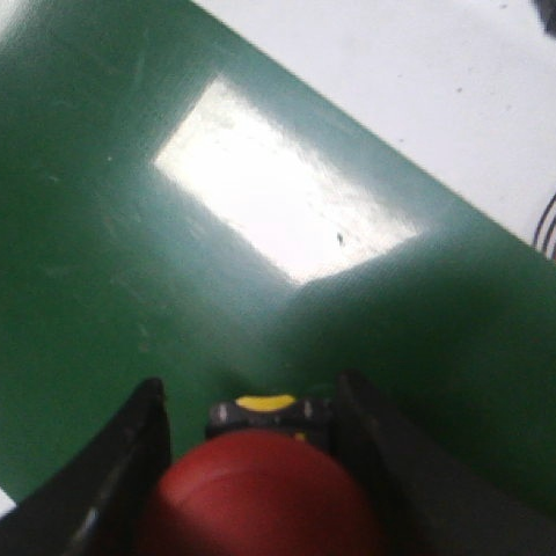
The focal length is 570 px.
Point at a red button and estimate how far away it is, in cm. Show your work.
Location: (261, 499)
Edge pixels: (155, 492), (361, 492)
Apparent size = 361 - 155 = 206 px
Actual size ≈ 3.2 cm
Distance = focal length × actual size / apparent size = 570 × 3.2 / 206 = 8.9 cm
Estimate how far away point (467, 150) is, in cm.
21.8
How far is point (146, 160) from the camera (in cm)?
17.1
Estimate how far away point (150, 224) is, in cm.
16.9
